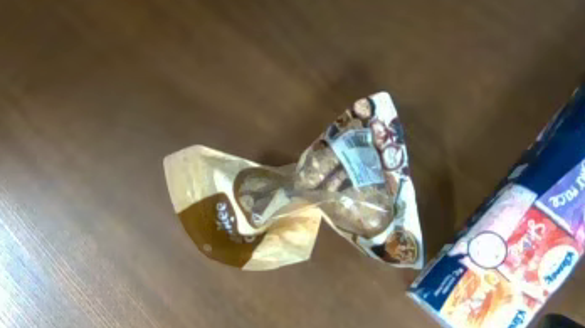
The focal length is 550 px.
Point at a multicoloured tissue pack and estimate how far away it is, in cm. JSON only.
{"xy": [496, 273], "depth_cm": 39.7}
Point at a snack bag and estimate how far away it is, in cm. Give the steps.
Position in the image: (249, 207)
Opposite edges: (192, 239), (409, 177)
Apparent span = √((409 - 192)² + (239 - 177)²) = 226 px
Actual span ≈ 18.1 cm
Distance = focal length · actual span / apparent span = 550 · 18.1 / 226 = 44.0 cm
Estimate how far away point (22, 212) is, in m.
0.518
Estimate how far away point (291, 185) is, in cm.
45.3
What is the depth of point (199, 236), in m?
0.436
